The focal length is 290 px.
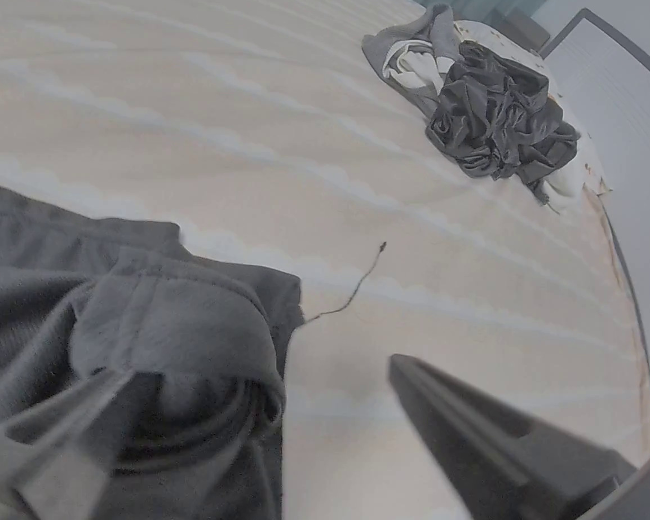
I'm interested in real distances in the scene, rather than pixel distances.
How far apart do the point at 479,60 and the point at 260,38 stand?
286 millimetres

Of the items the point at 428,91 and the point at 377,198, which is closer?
the point at 377,198

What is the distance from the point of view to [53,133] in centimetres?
11.8

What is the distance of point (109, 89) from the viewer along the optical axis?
0.146 m

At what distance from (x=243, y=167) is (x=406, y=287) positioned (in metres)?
0.141

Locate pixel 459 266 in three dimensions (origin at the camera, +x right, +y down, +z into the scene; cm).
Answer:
(11.9, 0.8, 25.5)

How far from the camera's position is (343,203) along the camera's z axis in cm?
21.2

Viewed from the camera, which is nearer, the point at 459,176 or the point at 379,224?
the point at 379,224

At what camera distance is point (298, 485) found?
0.132 metres

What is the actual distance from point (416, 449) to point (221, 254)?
16.9cm

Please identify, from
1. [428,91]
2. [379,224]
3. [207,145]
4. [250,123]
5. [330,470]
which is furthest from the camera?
[428,91]

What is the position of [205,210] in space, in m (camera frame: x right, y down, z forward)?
(-0.068, -0.028, 0.156)

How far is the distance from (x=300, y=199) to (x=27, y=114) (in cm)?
19.5

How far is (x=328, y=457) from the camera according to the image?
0.474ft

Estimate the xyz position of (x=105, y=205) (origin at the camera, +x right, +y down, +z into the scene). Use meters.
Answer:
(-0.116, -0.027, 0.126)

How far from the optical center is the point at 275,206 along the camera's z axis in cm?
18.1

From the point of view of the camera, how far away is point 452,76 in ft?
0.998

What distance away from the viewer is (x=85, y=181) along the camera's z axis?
12.3cm

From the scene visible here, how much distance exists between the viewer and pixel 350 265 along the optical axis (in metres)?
0.195

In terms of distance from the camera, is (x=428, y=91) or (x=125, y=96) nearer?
(x=125, y=96)

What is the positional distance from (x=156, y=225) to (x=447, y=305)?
21.2 centimetres

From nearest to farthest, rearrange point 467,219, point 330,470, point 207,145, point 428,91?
point 330,470
point 207,145
point 467,219
point 428,91
